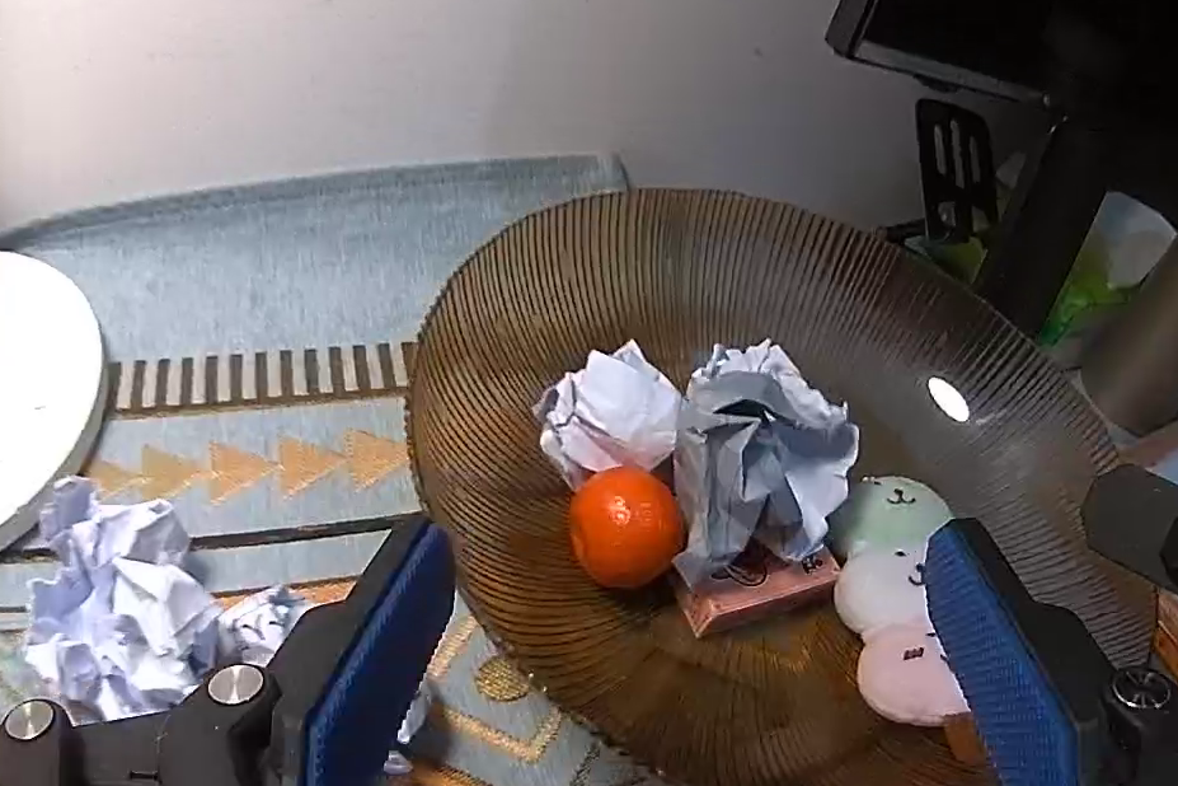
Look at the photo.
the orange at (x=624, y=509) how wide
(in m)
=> Just about 0.035 meters.
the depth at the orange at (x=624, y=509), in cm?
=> The camera is 23.7 centimeters from the orange at (x=624, y=509).
